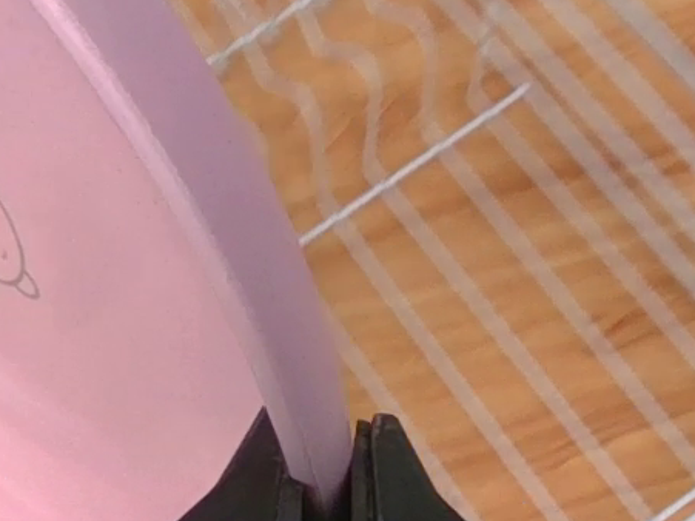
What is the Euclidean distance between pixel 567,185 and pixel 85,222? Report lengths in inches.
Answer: 14.4
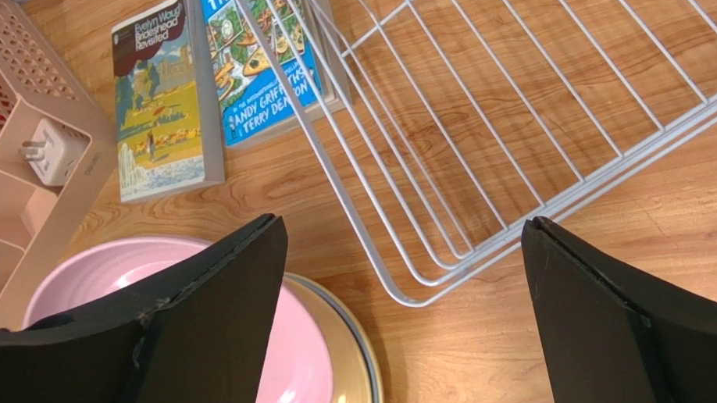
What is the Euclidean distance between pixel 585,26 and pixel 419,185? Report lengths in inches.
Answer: 6.8
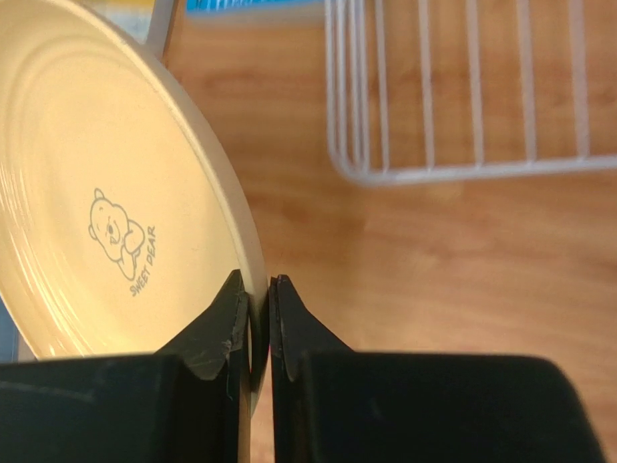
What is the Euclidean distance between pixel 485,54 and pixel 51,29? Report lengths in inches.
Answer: 11.3
